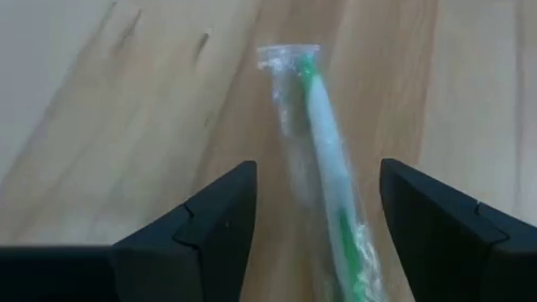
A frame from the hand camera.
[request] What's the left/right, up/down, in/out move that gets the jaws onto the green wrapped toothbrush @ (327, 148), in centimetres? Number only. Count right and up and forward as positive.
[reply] [0.3, 0.0, 1.7]
